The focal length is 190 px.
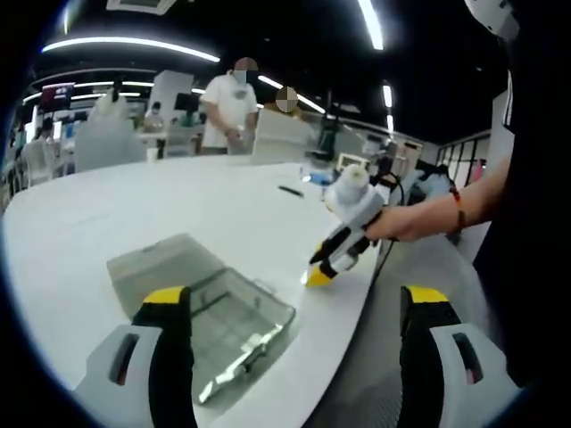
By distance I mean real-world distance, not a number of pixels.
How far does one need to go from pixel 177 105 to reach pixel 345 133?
438.0 centimetres

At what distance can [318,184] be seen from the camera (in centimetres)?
102.0

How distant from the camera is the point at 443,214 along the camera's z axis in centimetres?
21.1

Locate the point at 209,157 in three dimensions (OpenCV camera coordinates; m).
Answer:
(-0.583, -0.344, 1.188)

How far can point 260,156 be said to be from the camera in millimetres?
1190

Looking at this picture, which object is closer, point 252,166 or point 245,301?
point 245,301

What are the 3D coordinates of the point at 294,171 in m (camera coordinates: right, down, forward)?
(0.007, -0.234, 1.235)

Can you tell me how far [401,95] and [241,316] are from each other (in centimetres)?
486.3

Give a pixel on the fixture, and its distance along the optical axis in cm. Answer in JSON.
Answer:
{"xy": [227, 317], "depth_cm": 21.2}

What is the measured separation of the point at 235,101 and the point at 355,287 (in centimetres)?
151.0

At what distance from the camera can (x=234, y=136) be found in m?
1.369

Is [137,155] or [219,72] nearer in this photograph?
[137,155]

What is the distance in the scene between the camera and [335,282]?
1.077ft

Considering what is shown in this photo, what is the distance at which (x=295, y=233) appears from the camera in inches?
18.64

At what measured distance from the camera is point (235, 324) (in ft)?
0.674

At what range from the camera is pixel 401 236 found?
240 millimetres

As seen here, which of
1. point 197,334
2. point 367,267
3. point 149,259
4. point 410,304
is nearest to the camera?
point 410,304

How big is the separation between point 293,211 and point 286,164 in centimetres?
91.3
